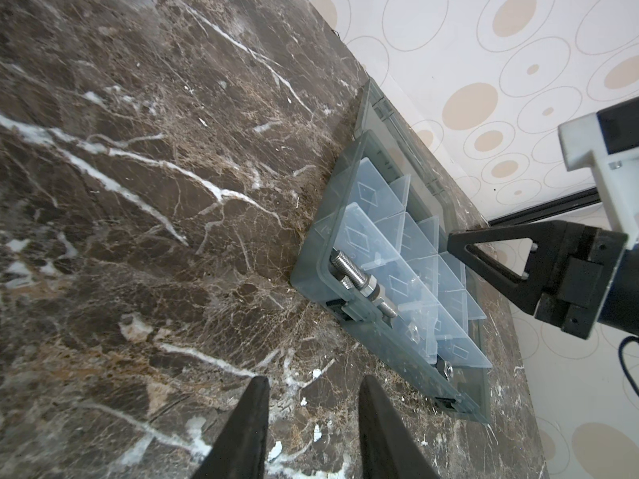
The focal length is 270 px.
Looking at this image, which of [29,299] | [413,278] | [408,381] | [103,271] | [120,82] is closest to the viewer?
[29,299]

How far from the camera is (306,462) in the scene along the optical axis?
19.7 centimetres

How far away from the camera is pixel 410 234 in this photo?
1.042ft

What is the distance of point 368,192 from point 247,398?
247 millimetres

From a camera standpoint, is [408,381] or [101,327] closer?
[101,327]

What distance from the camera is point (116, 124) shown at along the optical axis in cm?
16.9

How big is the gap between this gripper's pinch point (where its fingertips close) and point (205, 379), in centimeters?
10.3

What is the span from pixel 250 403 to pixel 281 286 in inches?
5.83

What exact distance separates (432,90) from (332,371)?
0.554 metres

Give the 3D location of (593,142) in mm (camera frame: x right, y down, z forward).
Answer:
(190, -63, 190)

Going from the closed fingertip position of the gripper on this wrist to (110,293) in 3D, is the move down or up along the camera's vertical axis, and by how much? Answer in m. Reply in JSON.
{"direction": "up", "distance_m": 0.023}

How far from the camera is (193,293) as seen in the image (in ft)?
0.572

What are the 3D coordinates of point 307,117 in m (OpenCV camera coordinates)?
(-0.014, -0.135, 0.319)

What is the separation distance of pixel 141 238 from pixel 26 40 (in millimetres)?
121

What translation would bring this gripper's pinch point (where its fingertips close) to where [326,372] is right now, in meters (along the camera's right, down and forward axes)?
(0.009, 0.057, 0.139)

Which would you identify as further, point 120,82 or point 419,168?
point 419,168

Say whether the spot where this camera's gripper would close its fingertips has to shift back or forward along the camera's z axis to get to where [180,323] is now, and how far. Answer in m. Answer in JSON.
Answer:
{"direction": "forward", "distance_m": 0.070}

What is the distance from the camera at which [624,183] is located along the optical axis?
0.596ft

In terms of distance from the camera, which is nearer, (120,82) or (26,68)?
(26,68)

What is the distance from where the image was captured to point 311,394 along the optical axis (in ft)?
0.707

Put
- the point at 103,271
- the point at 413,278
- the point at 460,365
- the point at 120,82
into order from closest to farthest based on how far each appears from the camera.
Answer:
the point at 103,271, the point at 120,82, the point at 413,278, the point at 460,365

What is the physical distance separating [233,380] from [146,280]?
81mm

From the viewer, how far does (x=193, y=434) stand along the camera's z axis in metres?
0.153

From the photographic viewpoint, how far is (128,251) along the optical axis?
0.155 metres

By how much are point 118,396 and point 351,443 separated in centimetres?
18.4

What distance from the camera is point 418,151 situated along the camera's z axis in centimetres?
53.5

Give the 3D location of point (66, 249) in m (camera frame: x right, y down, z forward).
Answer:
(-0.131, 0.005, 0.136)
